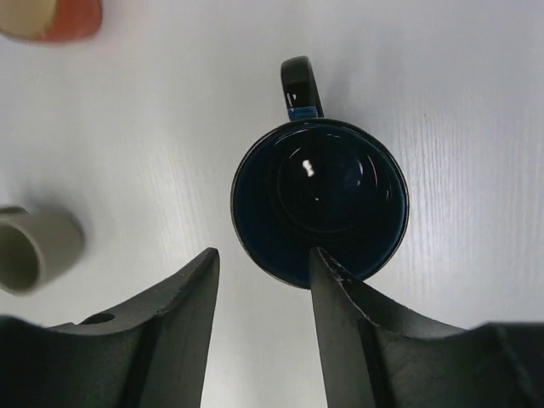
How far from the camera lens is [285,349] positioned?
0.950 ft

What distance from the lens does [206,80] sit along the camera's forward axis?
25.2 centimetres

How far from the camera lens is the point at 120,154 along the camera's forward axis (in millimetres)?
284

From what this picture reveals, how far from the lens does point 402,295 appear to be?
0.833 ft

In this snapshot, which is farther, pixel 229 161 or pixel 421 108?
pixel 229 161

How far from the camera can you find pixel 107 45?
0.867 ft

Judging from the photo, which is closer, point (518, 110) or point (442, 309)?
point (518, 110)

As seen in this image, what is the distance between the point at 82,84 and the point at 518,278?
14.59 inches

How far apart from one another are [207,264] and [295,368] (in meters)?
0.217

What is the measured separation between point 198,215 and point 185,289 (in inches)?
7.51

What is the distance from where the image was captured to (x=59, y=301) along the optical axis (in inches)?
13.35

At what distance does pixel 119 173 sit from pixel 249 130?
0.408 ft

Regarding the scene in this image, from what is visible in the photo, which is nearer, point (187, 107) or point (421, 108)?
point (421, 108)

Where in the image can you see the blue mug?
(319, 200)

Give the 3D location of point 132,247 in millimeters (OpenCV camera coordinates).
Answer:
(-128, 37, 303)

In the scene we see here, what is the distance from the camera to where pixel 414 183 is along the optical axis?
234 mm

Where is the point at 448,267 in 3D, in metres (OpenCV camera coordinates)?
(0.129, 0.044, 0.242)

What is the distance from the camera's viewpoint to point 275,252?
0.186 meters
